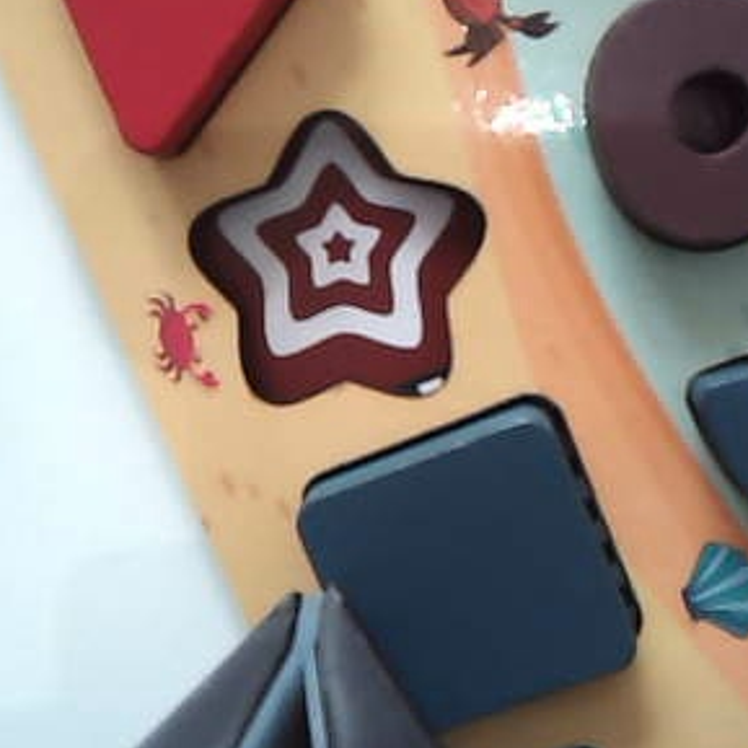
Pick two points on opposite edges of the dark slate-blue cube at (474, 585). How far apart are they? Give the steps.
Real size: about 3.3 cm
Opposite edges: (417, 438), (520, 701)
Size in the image = sqrt((520 - 417)^2 + (701 - 438)^2) = 282 px
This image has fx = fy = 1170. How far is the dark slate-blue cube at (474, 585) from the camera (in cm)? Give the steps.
Distance = focal length * real size / size in the image = 1170 * 3.3 / 282 = 13.7 cm
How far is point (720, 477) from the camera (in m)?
0.142
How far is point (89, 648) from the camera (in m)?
0.155
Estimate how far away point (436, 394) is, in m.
0.143
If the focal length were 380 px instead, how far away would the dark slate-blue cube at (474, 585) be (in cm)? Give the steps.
Distance = focal length * real size / size in the image = 380 * 3.3 / 282 = 4.4 cm
